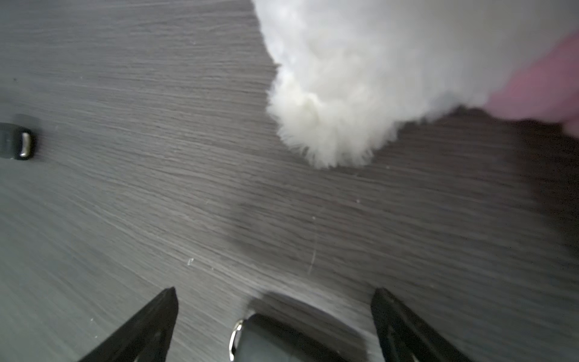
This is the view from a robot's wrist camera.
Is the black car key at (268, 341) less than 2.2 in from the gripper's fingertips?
yes
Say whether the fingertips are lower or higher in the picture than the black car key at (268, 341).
higher
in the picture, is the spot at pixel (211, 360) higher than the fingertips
no
